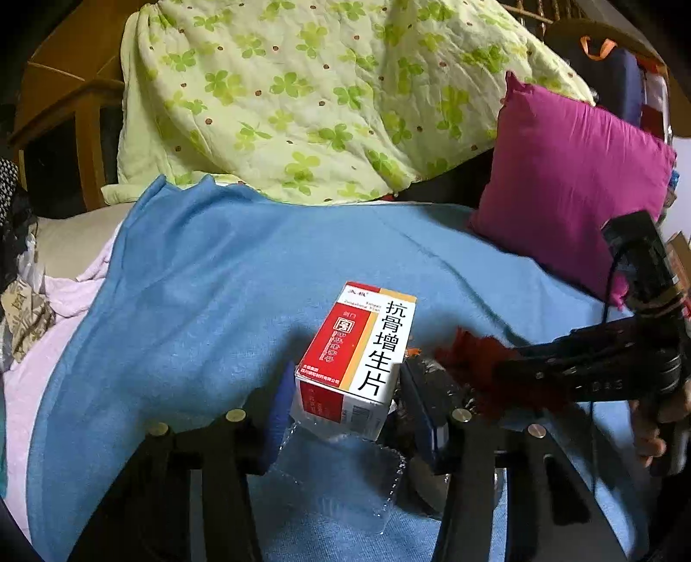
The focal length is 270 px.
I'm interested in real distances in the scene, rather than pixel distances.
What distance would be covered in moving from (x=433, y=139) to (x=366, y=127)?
0.21 metres

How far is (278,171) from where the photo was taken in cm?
59.8

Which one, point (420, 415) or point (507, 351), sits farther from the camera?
point (507, 351)

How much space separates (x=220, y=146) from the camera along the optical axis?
20.65 inches

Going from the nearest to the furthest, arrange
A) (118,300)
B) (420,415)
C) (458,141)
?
1. (420,415)
2. (118,300)
3. (458,141)

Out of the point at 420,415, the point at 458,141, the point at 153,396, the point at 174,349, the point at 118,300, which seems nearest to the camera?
the point at 420,415

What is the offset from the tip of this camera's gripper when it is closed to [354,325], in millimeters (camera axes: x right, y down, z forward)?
(5, -20, 9)

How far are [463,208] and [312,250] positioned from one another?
0.50 metres

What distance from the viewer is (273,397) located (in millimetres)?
86

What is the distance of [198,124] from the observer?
1.570 feet

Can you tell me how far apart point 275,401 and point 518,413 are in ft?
0.62

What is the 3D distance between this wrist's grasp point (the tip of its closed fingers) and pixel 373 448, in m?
0.07

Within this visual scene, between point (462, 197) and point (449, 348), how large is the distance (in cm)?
65.1

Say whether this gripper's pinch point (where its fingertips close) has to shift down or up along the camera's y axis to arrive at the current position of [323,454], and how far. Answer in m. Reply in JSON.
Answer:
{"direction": "down", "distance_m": 0.071}

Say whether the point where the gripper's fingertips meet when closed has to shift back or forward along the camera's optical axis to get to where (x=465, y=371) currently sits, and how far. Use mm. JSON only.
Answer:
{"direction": "forward", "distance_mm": 63}

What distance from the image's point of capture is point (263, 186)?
1.964 feet

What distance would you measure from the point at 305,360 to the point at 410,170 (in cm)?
77.7

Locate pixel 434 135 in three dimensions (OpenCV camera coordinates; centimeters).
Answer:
(25.5, -46.0, 62.2)

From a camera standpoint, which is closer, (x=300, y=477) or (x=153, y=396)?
(x=300, y=477)

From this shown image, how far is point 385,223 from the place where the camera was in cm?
49.0

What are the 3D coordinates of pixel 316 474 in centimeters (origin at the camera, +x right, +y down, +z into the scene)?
(-1.9, 11.6, 14.5)

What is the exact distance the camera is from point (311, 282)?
31.2 centimetres

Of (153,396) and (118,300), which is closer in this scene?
(153,396)

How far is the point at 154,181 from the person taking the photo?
35.1 cm

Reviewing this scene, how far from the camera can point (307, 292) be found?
0.29 metres

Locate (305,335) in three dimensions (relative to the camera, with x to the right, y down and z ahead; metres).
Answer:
(-0.036, 0.035, 0.242)

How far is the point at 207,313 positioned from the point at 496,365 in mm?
271
